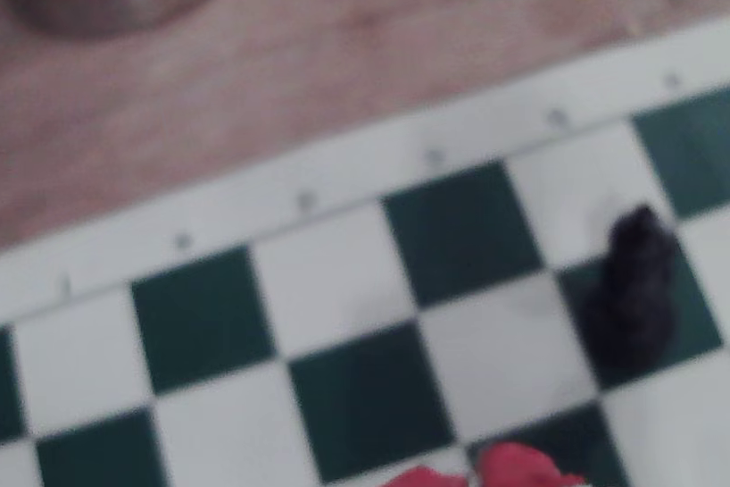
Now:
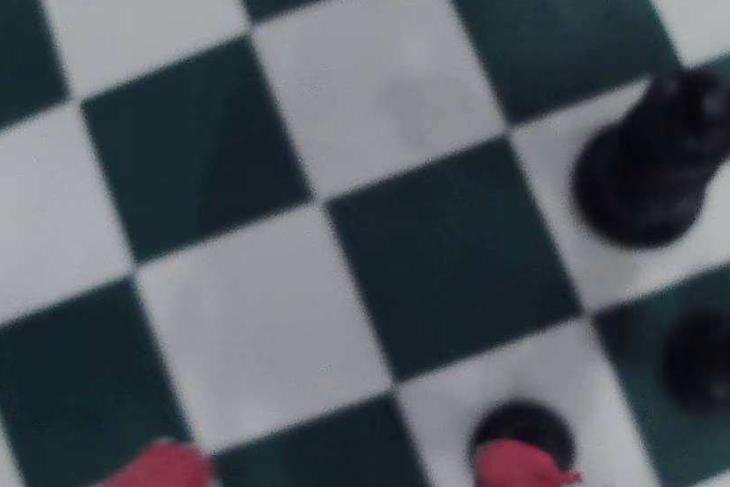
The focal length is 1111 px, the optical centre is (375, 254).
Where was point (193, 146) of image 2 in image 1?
[370, 400]
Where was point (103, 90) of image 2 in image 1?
[304, 355]
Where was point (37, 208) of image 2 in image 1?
[248, 437]
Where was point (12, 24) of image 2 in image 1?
[233, 298]
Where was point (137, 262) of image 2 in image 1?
[323, 484]
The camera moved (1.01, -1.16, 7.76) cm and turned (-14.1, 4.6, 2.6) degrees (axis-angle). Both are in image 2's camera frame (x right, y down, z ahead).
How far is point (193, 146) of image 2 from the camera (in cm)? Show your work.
Match in image 1: (370, 400)
Lens distortion: small
With the camera's turn undone = (370, 400) rotated by (14.1, -4.6, -2.6) degrees = (281, 127)
Disparity in x = 281 - 193 = 88 px
Pixels from centre = 281 - 375 = -94 px
Depth = (focal length * move right - pixels from centre * move ahead) / disparity = (1111 * 1.01 - (-94) * 7.76) / 88 = (1122.11 - (-729.44)) / 88 = 1851.55 / 88 = 21.0 cm
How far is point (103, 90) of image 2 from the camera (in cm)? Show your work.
Match in image 1: (304, 355)
Lens distortion: too large to triangulate
Estimated depth ≈ 20.9 cm
